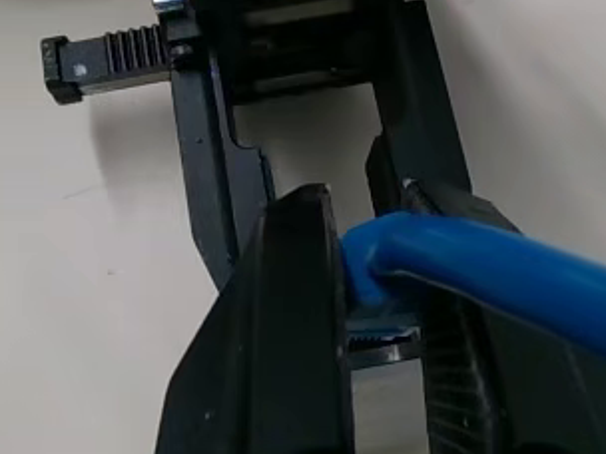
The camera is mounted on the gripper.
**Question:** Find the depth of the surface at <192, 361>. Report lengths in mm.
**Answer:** 72 mm

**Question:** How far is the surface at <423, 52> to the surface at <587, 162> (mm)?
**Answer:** 64 mm

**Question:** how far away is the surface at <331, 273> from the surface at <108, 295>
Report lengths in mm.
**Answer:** 99 mm

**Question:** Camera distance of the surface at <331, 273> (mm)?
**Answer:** 75 mm

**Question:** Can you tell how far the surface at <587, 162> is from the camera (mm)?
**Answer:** 176 mm

